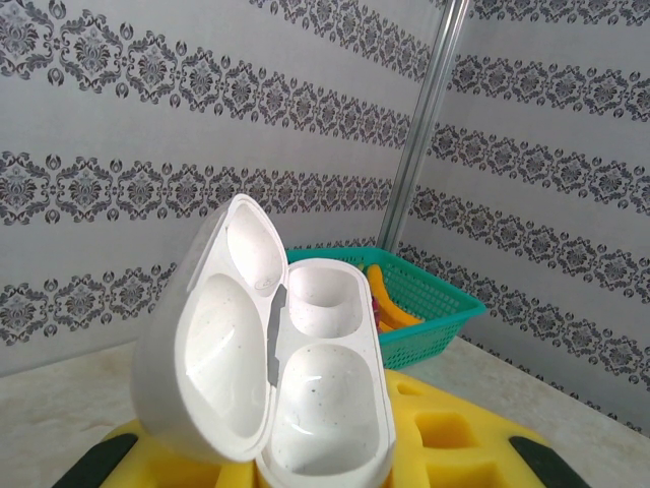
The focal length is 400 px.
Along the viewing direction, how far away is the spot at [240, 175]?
561 mm from the camera.
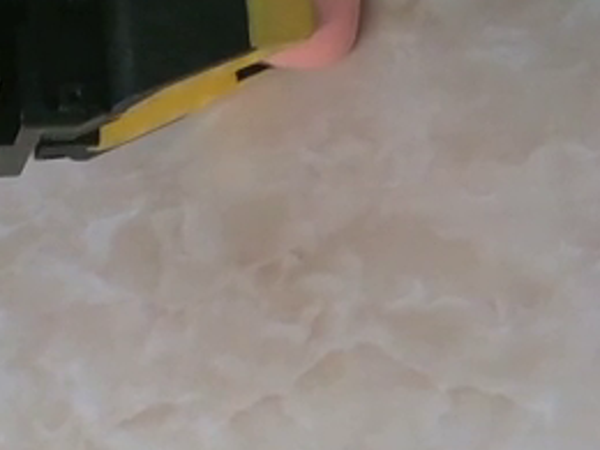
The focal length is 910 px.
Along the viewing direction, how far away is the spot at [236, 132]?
293 mm from the camera.
